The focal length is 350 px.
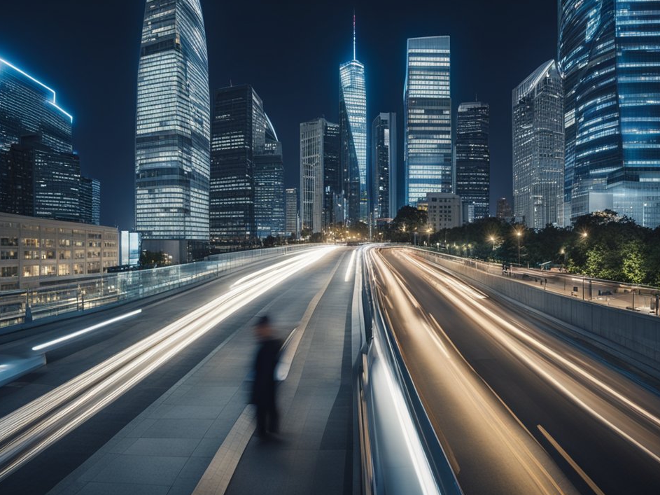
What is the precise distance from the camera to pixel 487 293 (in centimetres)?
2424

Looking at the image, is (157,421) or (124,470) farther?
(157,421)

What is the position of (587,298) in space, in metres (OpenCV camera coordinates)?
(11.40, 2.25, 14.95)

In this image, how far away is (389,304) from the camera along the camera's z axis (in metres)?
20.4

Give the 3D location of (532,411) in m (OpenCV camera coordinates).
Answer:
(4.77, 3.82, 8.02)

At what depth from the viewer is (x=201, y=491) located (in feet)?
15.4

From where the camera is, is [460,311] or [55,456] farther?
[460,311]

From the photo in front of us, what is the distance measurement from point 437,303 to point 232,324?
12.5 metres

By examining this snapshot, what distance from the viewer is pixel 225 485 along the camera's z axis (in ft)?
16.2

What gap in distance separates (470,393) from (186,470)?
6.98m

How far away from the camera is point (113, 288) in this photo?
16.5 m

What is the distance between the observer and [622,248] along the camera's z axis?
96.7 feet

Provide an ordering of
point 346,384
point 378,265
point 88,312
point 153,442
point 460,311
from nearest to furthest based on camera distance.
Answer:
point 153,442 → point 346,384 → point 88,312 → point 460,311 → point 378,265

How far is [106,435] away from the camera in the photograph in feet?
20.5

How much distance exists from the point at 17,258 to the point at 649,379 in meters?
95.4

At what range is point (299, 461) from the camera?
18.2 feet

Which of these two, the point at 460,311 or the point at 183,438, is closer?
the point at 183,438

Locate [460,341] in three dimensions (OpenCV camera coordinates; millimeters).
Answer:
(5168, 3670, 13464)

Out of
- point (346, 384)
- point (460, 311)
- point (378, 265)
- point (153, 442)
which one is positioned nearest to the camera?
point (153, 442)

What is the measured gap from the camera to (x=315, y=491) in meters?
4.87

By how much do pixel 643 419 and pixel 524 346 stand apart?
509 cm

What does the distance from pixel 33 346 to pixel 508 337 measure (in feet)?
51.6

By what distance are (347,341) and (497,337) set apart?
21.5 feet
